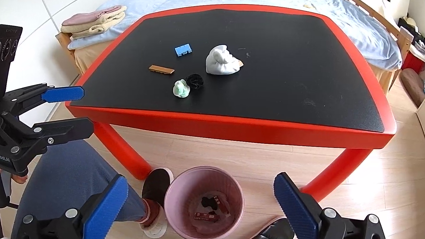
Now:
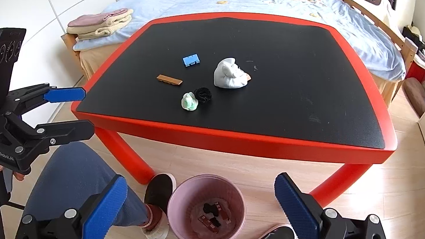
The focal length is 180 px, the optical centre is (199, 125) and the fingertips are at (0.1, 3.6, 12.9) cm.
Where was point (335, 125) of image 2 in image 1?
[331, 108]
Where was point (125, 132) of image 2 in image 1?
[118, 123]
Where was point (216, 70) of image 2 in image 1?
[208, 57]
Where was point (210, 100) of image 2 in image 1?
[202, 86]
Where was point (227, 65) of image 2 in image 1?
[218, 51]
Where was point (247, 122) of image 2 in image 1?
[239, 107]
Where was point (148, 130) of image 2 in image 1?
[141, 120]
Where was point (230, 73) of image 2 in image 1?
[221, 58]
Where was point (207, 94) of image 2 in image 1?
[198, 80]
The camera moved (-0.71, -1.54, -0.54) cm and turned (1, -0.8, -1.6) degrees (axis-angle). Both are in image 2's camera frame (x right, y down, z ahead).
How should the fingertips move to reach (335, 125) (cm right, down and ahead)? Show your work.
In image 1: (331, 108)
Lens distortion: too large to triangulate
Depth ≈ 21.9 cm
Right of the camera ≈ 21.0 cm
Down from the camera ≈ -0.1 cm
From the fingertips = (right, down, depth) − fingertips = (21.0, -0.1, 21.9) − (0.1, 3.6, 12.9) = (20.9, -3.7, 9.0) cm
Between the fingers? no
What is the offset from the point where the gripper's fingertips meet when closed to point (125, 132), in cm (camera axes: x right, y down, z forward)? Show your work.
In image 1: (118, 123)
Lens distortion: small
With the camera's turn undone = (118, 123) rotated by (-1, 0.8, 1.6) degrees = (121, 124)
Parallax in y = 124 − 132 = -8 px, too small to triangulate
Depth ≈ 32.8 cm
Right of the camera ≈ -14.4 cm
Down from the camera ≈ 1.3 cm
From the fingertips = (right, down, depth) − fingertips = (-14.4, 1.3, 32.8) − (0.1, 3.6, 12.9) = (-14.5, -2.3, 19.9) cm
Between the fingers? no
